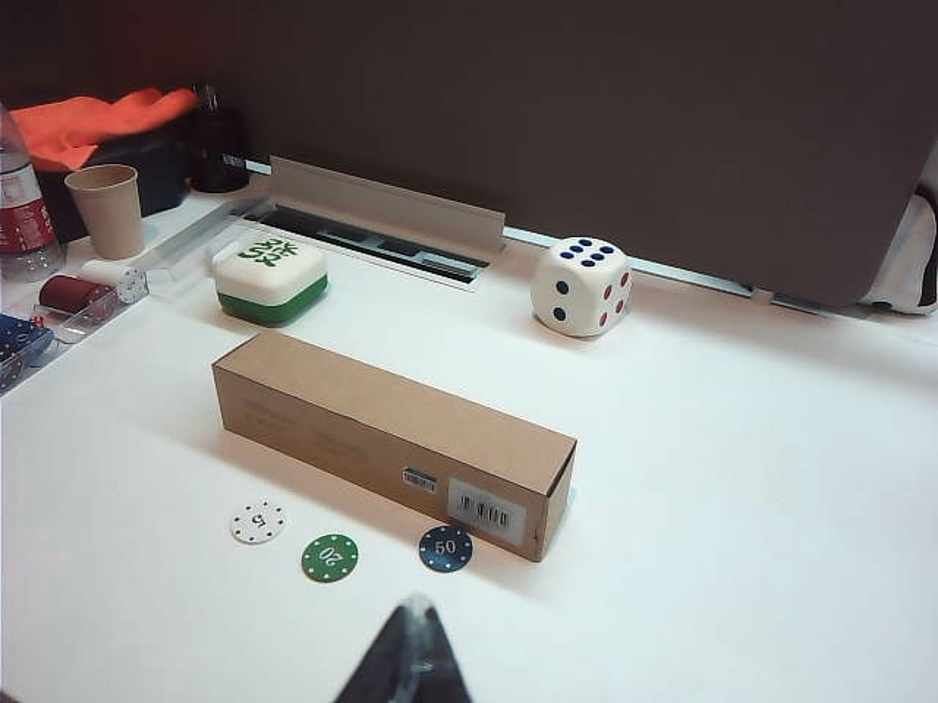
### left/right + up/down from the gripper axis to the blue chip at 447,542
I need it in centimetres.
left: 1.8 / down: 29.1

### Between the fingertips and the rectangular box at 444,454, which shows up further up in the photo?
the rectangular box at 444,454

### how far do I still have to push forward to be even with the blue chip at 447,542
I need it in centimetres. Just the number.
27.7

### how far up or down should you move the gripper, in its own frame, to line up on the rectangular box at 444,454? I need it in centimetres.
down: 22.4

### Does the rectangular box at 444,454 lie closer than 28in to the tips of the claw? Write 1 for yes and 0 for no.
1

